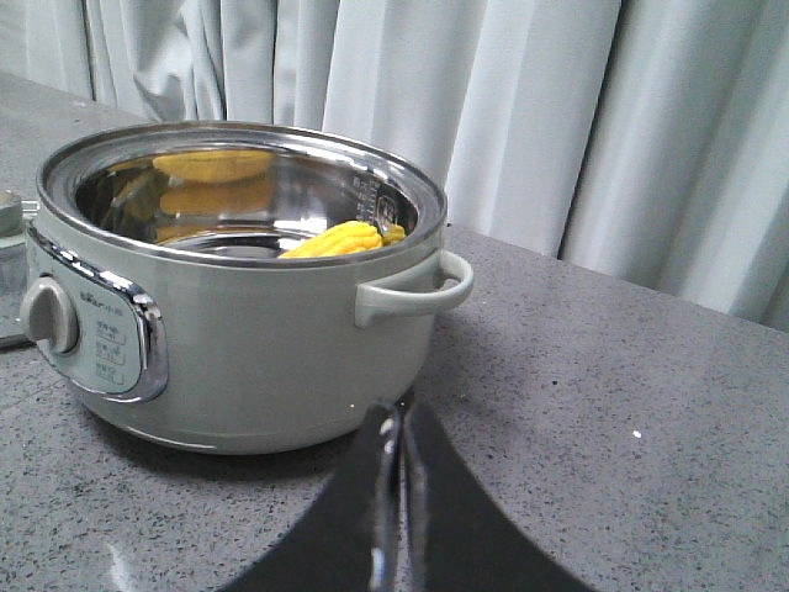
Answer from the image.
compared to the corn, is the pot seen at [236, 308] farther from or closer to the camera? closer
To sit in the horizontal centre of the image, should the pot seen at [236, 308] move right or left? right
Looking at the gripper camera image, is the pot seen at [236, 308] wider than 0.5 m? no
